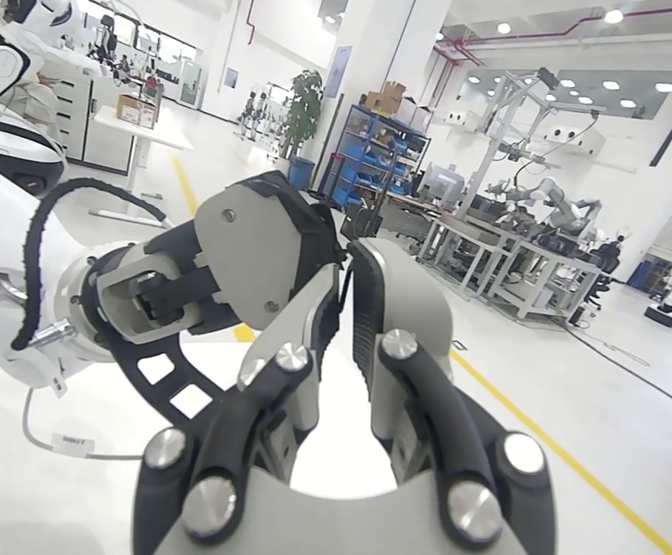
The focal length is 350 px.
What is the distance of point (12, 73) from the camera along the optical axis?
2.075 meters

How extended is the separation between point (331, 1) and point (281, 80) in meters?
1.804

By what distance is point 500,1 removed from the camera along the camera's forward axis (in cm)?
536.4

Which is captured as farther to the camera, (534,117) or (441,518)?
(534,117)

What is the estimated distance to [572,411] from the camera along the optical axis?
235.3cm

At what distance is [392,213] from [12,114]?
3.641 metres

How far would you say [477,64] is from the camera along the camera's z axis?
6.405 meters

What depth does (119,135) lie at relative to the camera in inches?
120.43

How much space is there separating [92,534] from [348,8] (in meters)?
6.147

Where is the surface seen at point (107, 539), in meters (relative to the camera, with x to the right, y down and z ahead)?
(-0.204, 0.233, 0.329)

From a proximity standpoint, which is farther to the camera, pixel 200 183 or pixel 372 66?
pixel 372 66

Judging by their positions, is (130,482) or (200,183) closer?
(130,482)

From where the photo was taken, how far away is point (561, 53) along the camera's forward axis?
19.158 ft

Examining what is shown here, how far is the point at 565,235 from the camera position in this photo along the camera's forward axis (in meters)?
3.596

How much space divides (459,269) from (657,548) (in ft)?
9.997

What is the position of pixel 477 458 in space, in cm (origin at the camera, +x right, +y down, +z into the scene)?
(2.5, 3.2, 6.3)

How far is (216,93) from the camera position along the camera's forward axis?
6322 mm

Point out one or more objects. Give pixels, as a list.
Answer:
- white cable tag (73, 444)
